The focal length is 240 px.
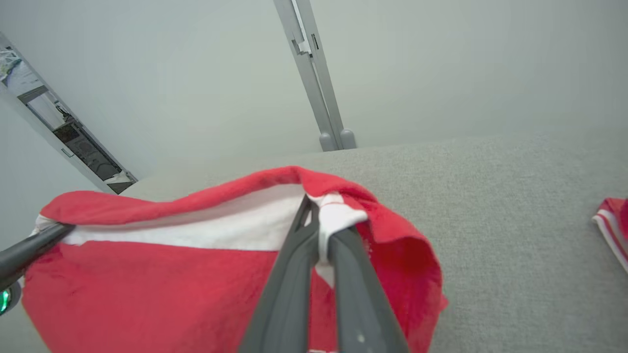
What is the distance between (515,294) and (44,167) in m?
1.18

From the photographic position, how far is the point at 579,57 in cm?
45.9

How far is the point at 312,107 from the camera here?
27.39 inches

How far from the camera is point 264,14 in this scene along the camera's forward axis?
56.5 cm

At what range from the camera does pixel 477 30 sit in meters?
0.48

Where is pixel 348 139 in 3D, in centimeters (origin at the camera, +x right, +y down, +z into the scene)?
(10.7, -10.8, 73.2)

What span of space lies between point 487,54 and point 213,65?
68.1cm

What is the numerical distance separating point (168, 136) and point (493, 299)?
41.36 inches

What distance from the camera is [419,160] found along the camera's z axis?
12.72 inches

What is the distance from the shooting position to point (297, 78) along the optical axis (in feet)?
2.13

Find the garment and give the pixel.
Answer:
(146, 289)

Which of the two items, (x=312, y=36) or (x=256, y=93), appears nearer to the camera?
(x=312, y=36)

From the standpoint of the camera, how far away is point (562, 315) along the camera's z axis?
152mm

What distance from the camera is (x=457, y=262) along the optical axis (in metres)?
0.20

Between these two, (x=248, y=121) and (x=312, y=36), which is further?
(x=248, y=121)

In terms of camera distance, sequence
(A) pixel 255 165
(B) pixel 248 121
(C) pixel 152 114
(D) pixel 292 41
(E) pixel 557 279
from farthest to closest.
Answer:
(C) pixel 152 114, (B) pixel 248 121, (D) pixel 292 41, (A) pixel 255 165, (E) pixel 557 279

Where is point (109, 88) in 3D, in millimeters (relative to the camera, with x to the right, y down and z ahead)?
(-719, -311, 835)

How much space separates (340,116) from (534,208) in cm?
53.0
